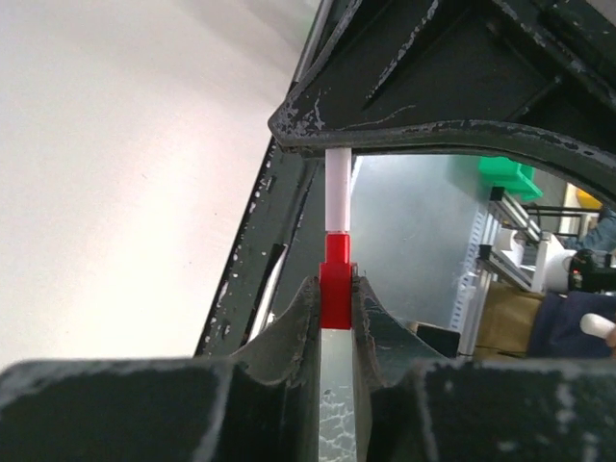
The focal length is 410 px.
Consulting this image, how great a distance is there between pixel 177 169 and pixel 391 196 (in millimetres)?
304

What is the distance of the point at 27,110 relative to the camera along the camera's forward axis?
0.294 m

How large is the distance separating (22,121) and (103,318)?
0.151 m

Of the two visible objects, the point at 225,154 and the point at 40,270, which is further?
the point at 225,154

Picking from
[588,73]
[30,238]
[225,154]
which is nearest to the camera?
[588,73]

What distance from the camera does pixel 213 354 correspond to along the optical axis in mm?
400

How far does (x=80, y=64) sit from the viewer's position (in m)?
0.312

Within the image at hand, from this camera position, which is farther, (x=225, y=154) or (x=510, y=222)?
(x=510, y=222)

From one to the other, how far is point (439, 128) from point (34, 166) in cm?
28.9

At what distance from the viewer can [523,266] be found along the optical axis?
0.905 meters

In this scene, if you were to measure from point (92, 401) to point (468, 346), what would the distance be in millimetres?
817

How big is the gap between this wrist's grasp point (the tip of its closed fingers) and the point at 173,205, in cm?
25.4

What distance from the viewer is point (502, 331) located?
898mm

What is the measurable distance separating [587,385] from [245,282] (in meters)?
0.398

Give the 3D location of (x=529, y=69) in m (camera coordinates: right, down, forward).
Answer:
(0.060, -0.043, 0.106)

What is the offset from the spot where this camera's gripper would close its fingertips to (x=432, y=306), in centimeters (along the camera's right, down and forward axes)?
(19.3, 10.5, 51.2)

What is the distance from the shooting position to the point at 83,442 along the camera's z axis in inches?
1.25

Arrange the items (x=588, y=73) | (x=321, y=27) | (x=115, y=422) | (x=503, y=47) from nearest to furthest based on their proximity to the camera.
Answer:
(x=115, y=422) → (x=588, y=73) → (x=503, y=47) → (x=321, y=27)

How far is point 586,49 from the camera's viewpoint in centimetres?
8.6

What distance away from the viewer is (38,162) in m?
0.300

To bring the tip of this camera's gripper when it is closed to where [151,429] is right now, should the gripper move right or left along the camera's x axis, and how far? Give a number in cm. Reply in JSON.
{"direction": "left", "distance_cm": 2.3}

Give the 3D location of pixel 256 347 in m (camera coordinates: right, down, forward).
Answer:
(-0.010, 0.023, 0.084)

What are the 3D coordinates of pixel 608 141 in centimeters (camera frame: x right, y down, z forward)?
(7.2, -2.1, 9.3)

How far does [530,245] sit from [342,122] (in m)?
0.937

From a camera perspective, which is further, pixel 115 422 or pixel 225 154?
pixel 225 154

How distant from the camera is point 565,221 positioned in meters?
3.094

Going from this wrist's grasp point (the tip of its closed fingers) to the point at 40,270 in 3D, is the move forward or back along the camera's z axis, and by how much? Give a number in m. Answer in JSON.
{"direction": "forward", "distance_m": 0.156}
